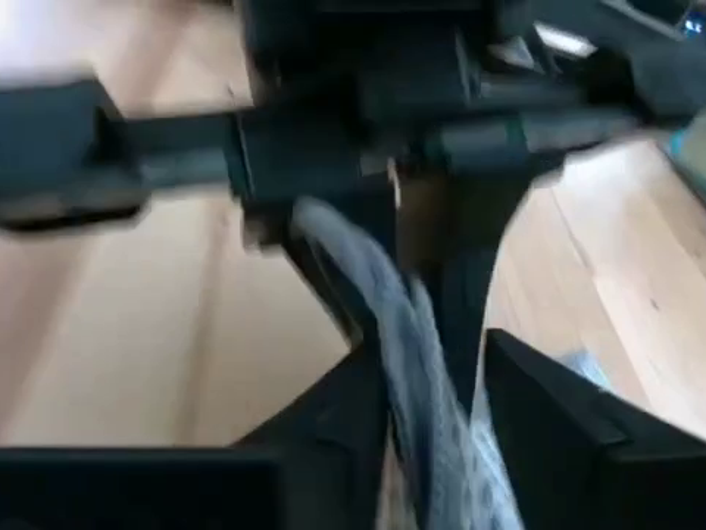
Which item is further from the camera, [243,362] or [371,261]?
[243,362]

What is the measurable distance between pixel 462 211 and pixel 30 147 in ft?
0.254

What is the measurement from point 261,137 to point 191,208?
0.125 meters

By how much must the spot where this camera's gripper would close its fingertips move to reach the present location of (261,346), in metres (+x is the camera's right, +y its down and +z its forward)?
(-0.051, 0.009, 0.060)

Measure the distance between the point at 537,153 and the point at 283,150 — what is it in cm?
5.3

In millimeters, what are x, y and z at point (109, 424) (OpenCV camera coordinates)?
(-69, 45, 139)

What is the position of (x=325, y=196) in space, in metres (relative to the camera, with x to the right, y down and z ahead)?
(-0.005, -0.013, 0.095)

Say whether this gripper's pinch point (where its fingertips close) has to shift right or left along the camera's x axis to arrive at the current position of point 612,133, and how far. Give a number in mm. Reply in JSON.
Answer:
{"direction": "right", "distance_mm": 38}

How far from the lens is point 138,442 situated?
0.452 feet

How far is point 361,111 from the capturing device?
88 millimetres

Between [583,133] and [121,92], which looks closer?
[583,133]

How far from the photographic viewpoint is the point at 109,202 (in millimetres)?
88

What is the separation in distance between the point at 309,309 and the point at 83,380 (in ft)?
0.248

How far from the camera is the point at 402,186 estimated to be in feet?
0.337

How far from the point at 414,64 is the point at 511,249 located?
6.72 inches

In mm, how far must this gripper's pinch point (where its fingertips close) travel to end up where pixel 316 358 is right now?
71

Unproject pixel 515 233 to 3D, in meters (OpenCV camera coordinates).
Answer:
(0.088, -0.017, 0.252)

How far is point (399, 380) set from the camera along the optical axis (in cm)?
9.2

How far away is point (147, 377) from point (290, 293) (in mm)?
58

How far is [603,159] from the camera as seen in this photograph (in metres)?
0.340

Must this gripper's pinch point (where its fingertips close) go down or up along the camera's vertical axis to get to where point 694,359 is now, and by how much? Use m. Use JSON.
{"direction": "down", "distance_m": 0.028}

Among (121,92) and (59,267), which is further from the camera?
(121,92)

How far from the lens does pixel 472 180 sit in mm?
97

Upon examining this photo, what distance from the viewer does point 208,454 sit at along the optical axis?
0.117 feet

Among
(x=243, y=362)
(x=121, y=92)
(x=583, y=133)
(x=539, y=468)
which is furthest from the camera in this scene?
(x=121, y=92)

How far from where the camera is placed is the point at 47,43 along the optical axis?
0.250 meters

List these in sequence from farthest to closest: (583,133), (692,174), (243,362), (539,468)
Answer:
(692,174), (243,362), (583,133), (539,468)
